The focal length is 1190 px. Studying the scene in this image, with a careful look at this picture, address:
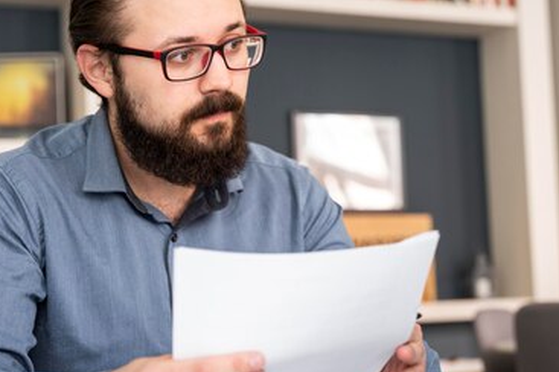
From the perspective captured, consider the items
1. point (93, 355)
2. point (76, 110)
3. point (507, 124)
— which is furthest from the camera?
point (507, 124)

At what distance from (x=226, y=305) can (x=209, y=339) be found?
0.04m

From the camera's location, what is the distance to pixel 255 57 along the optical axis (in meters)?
1.78

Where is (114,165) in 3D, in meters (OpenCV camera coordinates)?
(-0.23, -0.03, 1.70)

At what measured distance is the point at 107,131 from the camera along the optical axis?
5.78 ft

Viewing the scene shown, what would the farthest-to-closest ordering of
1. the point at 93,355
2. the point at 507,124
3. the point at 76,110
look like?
the point at 507,124 > the point at 76,110 > the point at 93,355

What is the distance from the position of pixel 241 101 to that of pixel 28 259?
408mm

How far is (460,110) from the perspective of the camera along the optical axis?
550cm

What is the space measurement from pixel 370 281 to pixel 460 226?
4.38 metres

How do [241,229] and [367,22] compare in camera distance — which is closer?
[241,229]

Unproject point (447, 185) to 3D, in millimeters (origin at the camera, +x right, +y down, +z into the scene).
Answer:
(771, -4, 5444)

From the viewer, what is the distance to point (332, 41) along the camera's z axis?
527cm

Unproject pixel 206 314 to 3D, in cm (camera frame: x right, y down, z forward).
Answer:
(-6, 11, 105)

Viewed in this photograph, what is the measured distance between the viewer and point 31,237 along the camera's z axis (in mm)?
1585

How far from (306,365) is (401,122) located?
14.0 feet

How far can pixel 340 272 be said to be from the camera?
1.09 metres

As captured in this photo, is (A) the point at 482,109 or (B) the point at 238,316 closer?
(B) the point at 238,316

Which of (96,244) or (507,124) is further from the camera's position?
(507,124)

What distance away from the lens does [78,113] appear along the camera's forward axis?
177 inches

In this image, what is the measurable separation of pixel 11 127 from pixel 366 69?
1659mm

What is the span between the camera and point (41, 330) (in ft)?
5.28

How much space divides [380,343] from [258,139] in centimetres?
381

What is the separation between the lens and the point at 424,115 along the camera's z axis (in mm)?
5421
